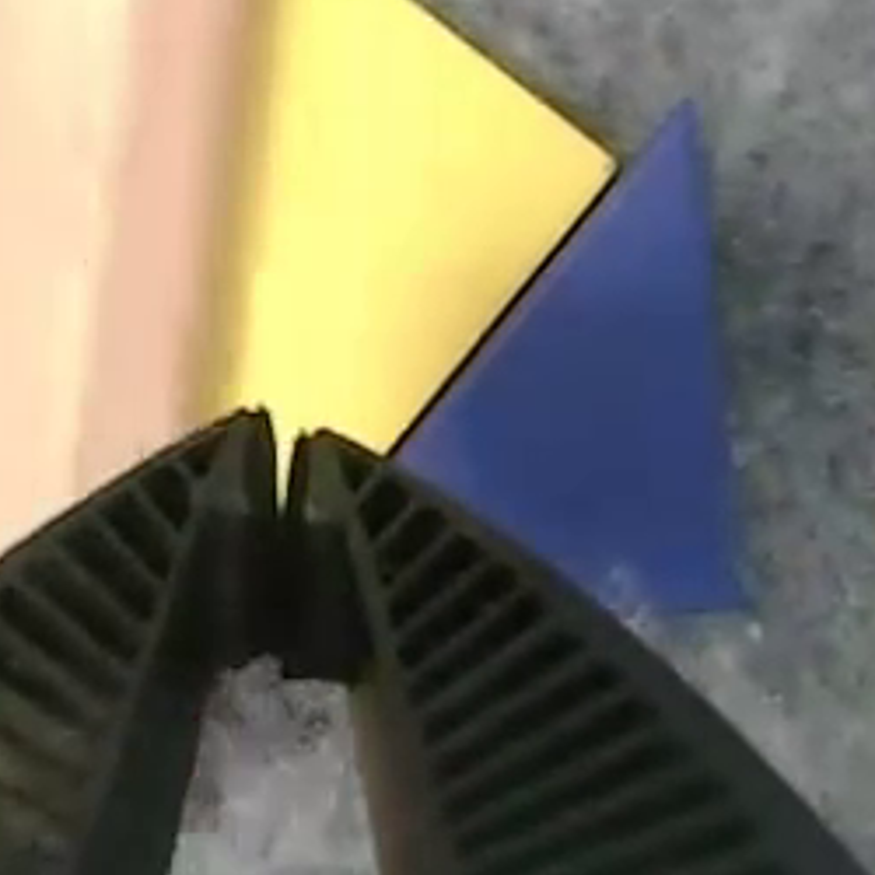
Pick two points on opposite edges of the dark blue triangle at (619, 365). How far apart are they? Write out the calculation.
Real span ≈ 2.5 cm
Endpoints: (453, 380), (722, 357)
Span in pixels = √((722 - 453)² + (380 - 357)²) = 270 px
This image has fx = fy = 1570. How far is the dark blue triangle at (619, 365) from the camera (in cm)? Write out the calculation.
Depth = focal length × real span / span in pixels = 1570 × 2.5 / 270 = 14.5 cm
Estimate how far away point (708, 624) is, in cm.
15.5
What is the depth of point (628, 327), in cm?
14.9
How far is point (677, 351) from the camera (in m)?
0.149
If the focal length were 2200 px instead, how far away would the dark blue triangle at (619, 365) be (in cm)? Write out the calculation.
Depth = focal length × real span / span in pixels = 2200 × 2.5 / 270 = 20.4 cm
